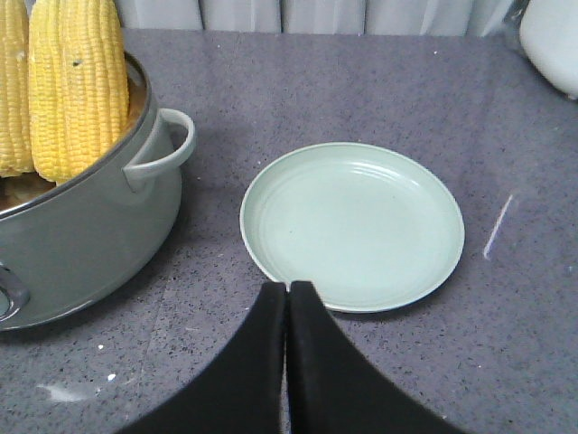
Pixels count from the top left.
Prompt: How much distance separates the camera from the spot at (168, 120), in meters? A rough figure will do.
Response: 0.35

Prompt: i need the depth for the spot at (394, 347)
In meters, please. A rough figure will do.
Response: 0.34

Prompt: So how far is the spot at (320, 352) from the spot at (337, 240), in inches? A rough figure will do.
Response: 13

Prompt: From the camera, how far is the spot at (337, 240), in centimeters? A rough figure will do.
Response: 40

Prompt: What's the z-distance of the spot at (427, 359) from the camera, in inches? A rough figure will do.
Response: 13

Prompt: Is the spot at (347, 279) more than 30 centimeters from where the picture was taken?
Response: yes

